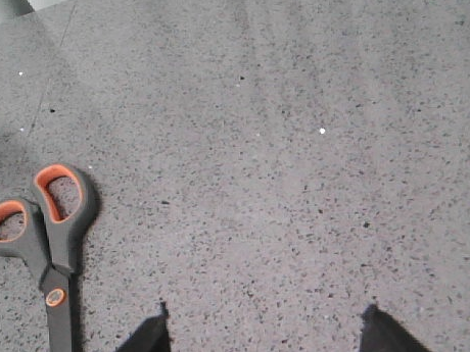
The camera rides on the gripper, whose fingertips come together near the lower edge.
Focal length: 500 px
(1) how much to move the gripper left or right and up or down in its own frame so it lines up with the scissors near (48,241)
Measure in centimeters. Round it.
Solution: 14 centimeters to the left and 5 centimeters down
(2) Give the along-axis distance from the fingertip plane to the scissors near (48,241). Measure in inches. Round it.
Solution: About 8 inches
